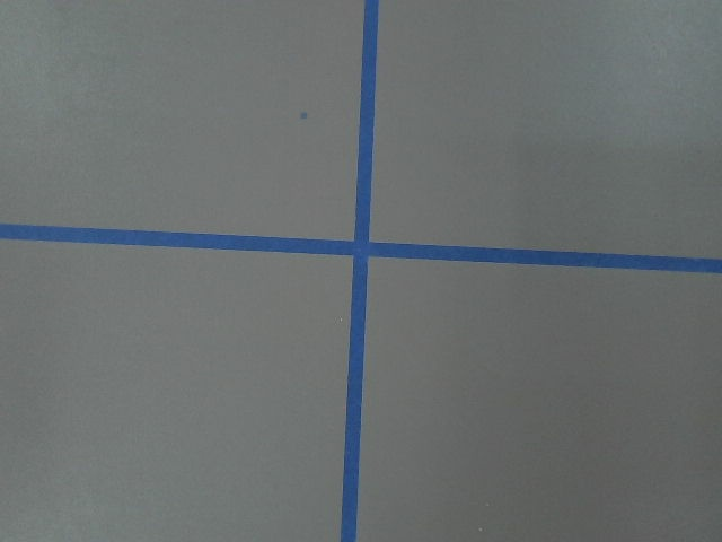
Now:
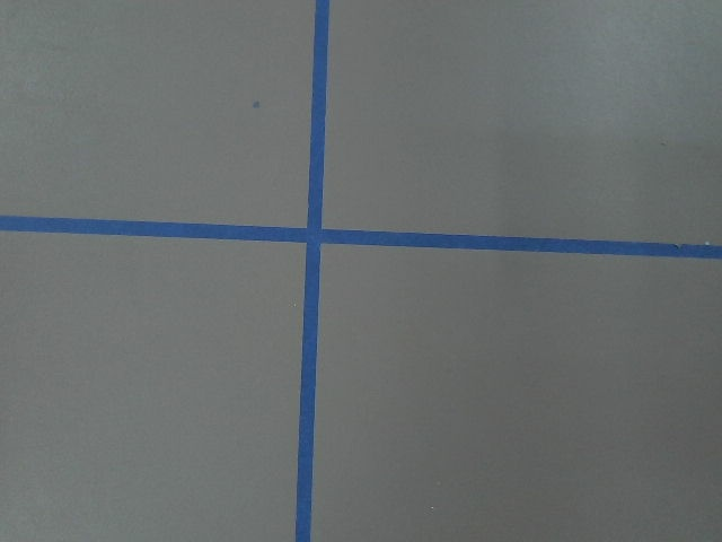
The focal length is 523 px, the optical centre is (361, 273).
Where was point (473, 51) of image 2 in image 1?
[654, 21]
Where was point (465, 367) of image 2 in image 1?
[646, 357]
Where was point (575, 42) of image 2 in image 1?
out of view
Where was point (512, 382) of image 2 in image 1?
[696, 373]
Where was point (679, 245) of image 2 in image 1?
out of view
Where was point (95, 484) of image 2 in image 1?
[279, 465]
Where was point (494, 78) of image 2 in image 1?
[677, 50]
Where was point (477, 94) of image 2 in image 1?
[659, 67]
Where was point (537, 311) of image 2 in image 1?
out of view
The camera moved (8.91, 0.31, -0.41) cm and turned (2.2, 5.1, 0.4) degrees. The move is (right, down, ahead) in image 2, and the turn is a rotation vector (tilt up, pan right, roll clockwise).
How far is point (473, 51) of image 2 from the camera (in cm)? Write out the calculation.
In image 1: (654, 21)
Lens distortion: small
With the camera's turn undone = (654, 21) rotated by (-2.2, -5.1, -0.4) degrees = (590, 54)
Parallax in x = 590 − 473 = 117 px
Pixels from centre = 590 − 361 = 229 px
Depth = (focal length × move right − pixels from centre × move ahead) ÷ parallax = (523 × 8.91 − 229 × (-0.41)) ÷ 117 = (4659.93 − (-93.89)) ÷ 117 = 4753.82 ÷ 117 = 40.6 cm
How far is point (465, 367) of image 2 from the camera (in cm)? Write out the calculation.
In image 1: (646, 357)
Lens distortion: small
With the camera's turn undone = (646, 357) rotated by (-2.2, -5.1, -0.4) degrees = (591, 372)
Parallax in x = 591 − 465 = 126 px
Pixels from centre = 591 − 361 = 230 px
Depth = (focal length × move right − pixels from centre × move ahead) ÷ parallax = (523 × 8.91 − 230 × (-0.41)) ÷ 126 = (4659.93 − (-94.3)) ÷ 126 = 4754.23 ÷ 126 = 37.7 cm
